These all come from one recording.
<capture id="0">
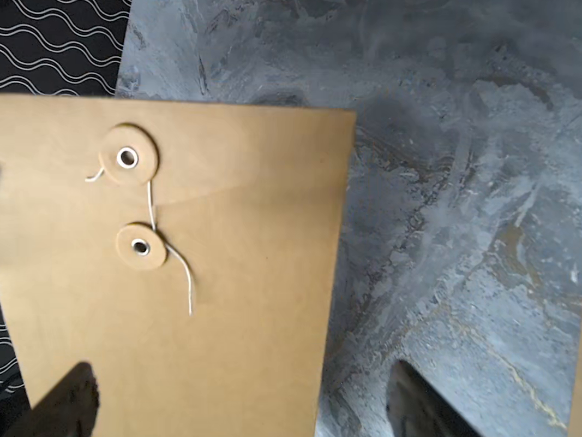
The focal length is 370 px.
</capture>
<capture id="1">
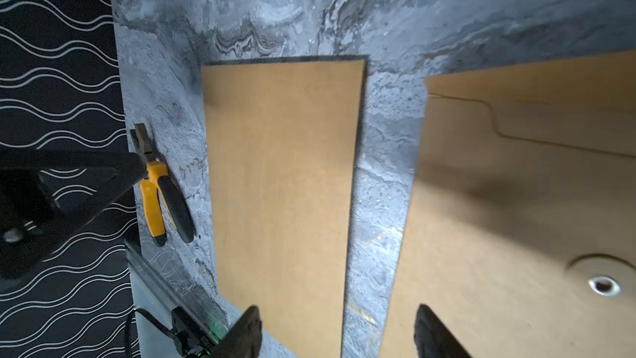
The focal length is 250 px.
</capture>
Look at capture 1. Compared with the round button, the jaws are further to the left in the image.
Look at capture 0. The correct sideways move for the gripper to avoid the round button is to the right.
